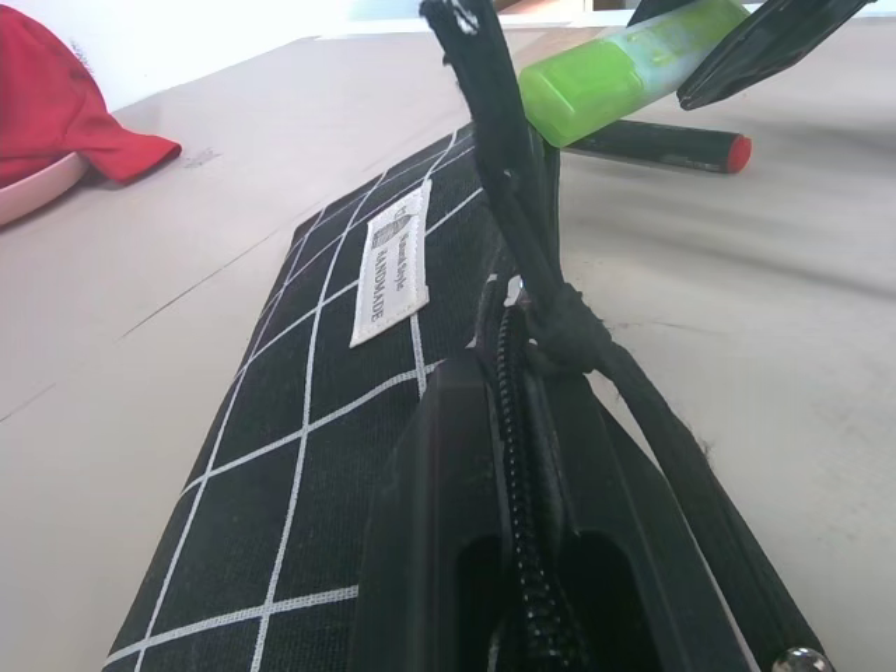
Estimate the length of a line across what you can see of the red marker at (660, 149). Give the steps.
Actual size ≈ 1.9 cm
Edge pixels: (659, 164), (664, 125)
Apparent size = sqrt((664 - 659)^2 + (164 - 125)^2) = 39 px
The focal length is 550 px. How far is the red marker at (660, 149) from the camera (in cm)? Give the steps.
Depth = focal length * actual size / apparent size = 550 * 1.9 / 39 = 26.8 cm
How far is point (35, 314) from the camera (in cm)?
26.1
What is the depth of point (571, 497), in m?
0.060
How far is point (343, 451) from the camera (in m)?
0.122
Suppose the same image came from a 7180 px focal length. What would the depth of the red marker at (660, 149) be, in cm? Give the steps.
Depth = focal length * actual size / apparent size = 7180 * 1.9 / 39 = 349.8 cm
